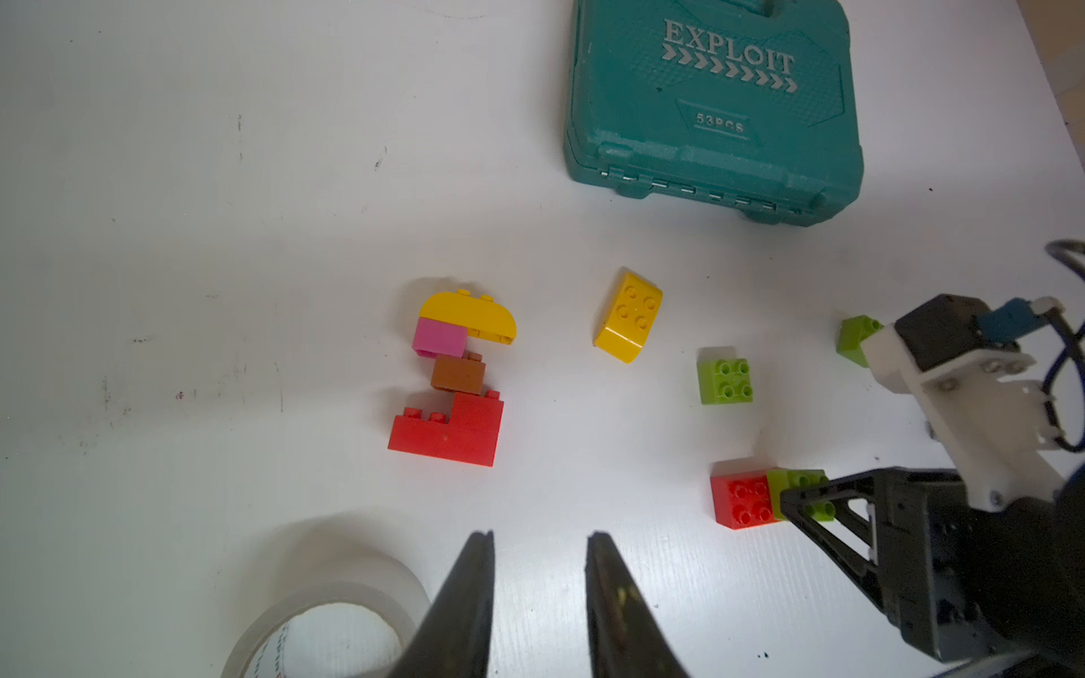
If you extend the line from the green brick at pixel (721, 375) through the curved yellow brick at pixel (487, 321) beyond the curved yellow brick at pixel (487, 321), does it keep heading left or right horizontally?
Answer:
left
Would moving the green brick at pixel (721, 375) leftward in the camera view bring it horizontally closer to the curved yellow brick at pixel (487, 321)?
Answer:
yes
